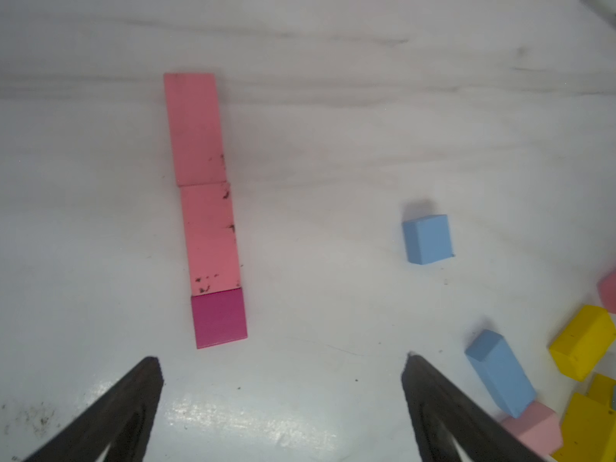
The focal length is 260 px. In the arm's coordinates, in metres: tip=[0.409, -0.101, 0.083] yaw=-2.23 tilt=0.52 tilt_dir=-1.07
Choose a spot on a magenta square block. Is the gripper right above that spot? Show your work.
Magenta square block: at (220, 318)
Spot straight below the gripper: (257, 306)
Gap right in the picture ≈ -0.024 m
Gap up in the picture ≈ -0.001 m
Picture right, in the arm's axes = (cos(yaw), sin(yaw)) = (cos(-2.23), sin(-2.23)) = (-0.612, -0.790)
Picture up, in the arm's axes = (-sin(yaw), cos(yaw)) = (0.790, -0.612)
Move = gap right × picture right + gap up × picture up = -0.024 × (-0.612, -0.790) + (-0.001) × (0.790, -0.612) = (0.014, 0.020) m
Target = tip + move = (0.409, -0.101) + (0.014, 0.020) = (0.423, -0.081) m
Length of the move = √(0.014² + 0.020²) = 0.024 m
Lined up (within 0.02 m)? 0.024 ≥ 0.02, so no
